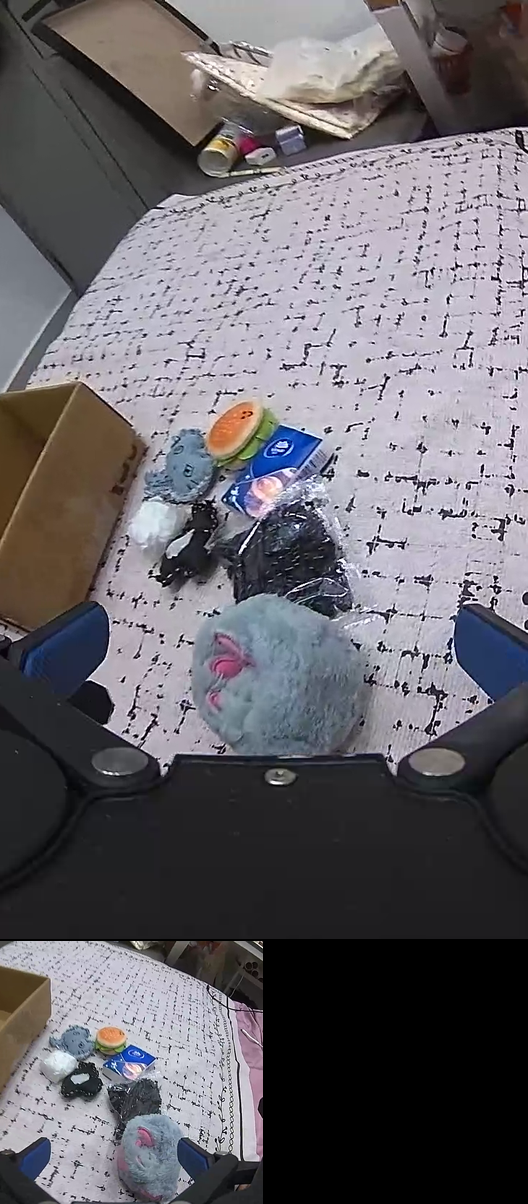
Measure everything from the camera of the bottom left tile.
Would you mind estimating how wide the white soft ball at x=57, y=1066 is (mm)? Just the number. 47
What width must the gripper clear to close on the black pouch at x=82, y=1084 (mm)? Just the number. 54
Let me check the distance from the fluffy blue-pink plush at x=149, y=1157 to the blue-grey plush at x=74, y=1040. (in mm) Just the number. 213
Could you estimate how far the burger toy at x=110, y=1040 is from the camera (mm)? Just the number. 339
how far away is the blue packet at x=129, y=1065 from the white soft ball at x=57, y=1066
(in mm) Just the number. 102
